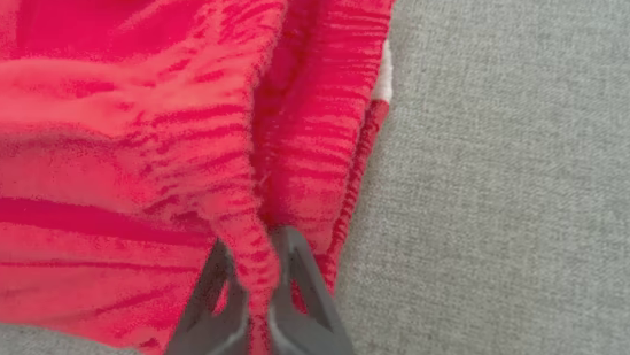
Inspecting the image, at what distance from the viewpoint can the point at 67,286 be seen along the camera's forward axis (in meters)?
0.133

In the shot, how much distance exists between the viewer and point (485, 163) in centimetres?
14.6

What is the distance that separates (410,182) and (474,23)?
56 millimetres

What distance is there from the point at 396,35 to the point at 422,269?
7.2cm

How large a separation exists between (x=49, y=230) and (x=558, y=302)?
118 millimetres

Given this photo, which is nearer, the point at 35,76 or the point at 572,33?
the point at 35,76

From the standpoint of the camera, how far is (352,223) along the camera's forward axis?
5.61 inches

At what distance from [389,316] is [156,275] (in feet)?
0.178

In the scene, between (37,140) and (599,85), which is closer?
(37,140)

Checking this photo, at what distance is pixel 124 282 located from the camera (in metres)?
0.129

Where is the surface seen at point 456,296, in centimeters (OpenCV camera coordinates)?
(3.2, 2.8, 13.2)

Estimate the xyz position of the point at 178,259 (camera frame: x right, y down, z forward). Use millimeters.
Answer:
(-30, 18, 124)

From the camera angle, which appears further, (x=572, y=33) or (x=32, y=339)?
(x=572, y=33)

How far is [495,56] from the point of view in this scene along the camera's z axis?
0.533 ft

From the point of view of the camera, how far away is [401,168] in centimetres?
14.8

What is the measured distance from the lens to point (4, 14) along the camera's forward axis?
147 millimetres

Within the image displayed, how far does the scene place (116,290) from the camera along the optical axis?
0.428ft

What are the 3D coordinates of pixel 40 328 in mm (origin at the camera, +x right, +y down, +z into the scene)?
(-71, 39, 141)

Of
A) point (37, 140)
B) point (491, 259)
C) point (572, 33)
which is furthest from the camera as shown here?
point (572, 33)

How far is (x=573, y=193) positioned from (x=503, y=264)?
26 millimetres

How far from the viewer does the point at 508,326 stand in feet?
0.422

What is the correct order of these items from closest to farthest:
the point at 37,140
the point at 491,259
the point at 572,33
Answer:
the point at 37,140 → the point at 491,259 → the point at 572,33

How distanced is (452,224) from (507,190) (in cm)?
1.7
